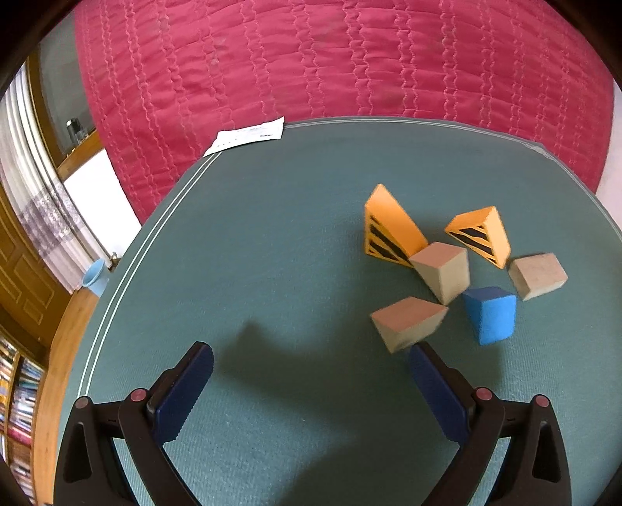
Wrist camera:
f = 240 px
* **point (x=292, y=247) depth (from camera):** 18.5 centimetres.
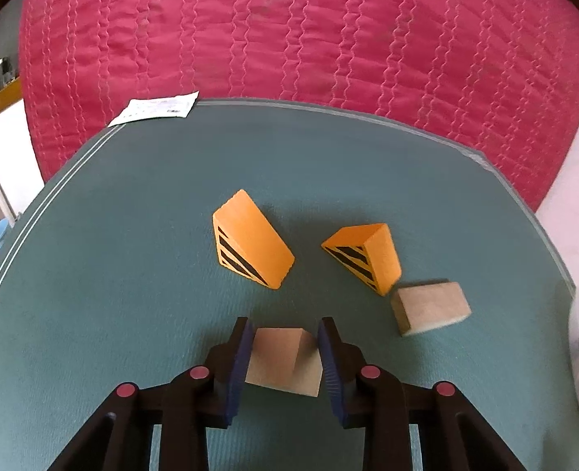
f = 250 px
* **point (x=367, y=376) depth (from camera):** 7.2 centimetres.
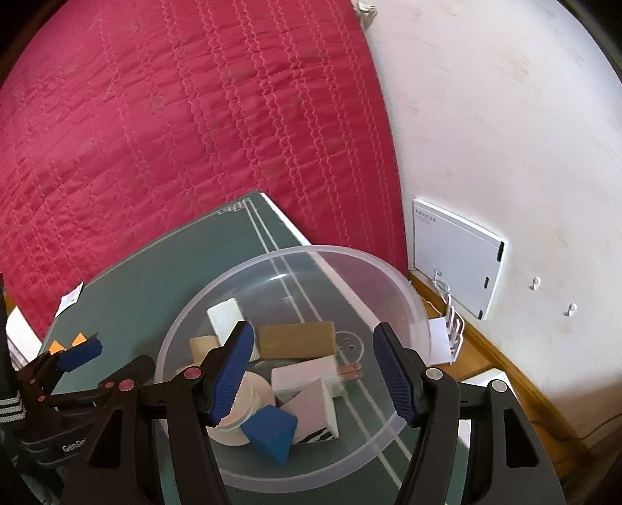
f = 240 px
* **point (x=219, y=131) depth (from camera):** 54.5 centimetres.
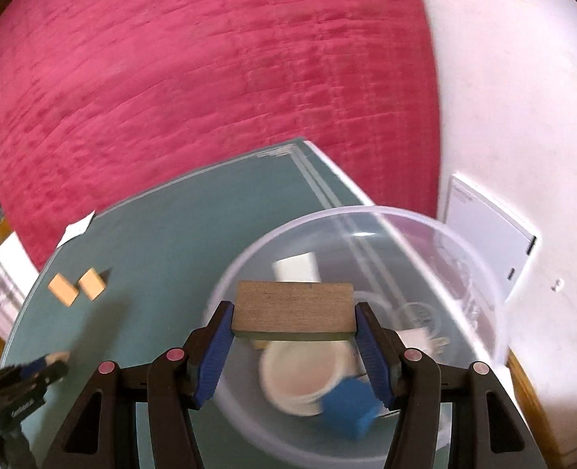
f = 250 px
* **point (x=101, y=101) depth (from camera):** 45.8 centimetres.
